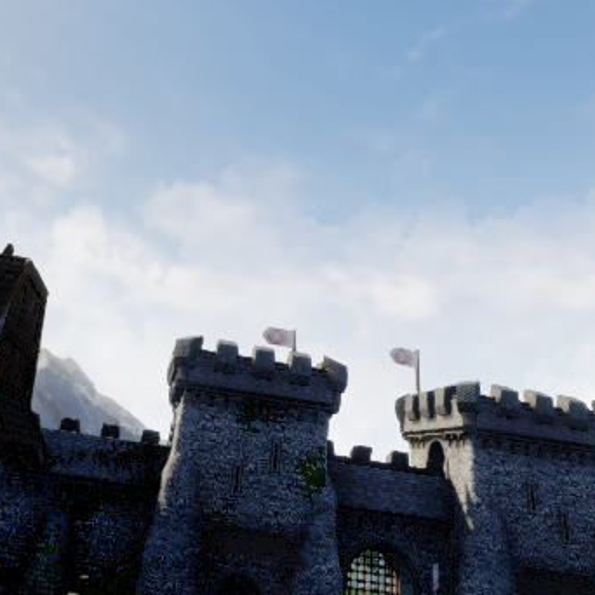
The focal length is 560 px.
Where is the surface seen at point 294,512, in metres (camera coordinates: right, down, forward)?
(-0.51, 12.94, 37.48)

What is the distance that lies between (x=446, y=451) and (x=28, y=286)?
37.1 meters

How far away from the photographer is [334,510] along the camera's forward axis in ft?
127

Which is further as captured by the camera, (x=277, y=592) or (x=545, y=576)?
(x=545, y=576)

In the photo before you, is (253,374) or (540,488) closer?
(253,374)

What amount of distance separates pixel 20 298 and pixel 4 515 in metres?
28.2

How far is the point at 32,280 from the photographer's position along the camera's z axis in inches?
557

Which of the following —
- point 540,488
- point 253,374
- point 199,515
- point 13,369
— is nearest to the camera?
point 13,369

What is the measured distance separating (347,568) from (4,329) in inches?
1331

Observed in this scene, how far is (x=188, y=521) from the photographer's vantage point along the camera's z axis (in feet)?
115

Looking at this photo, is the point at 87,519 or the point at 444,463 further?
the point at 444,463

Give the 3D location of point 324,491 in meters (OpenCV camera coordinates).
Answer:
(1.36, 11.93, 38.41)

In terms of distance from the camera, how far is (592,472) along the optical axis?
43601 mm

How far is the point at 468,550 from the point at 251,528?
14259mm

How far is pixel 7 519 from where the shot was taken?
117 feet

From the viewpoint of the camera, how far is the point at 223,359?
3762cm

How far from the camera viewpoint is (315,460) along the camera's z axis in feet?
127

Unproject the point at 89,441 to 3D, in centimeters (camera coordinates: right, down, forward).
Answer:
(-1398, 931, 3749)

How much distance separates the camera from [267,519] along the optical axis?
121 feet

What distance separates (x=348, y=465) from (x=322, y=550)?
21.1 ft

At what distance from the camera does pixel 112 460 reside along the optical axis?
37.6m

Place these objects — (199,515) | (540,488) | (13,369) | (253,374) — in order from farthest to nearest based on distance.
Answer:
(540,488)
(253,374)
(199,515)
(13,369)

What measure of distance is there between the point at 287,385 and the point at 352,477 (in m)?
8.29
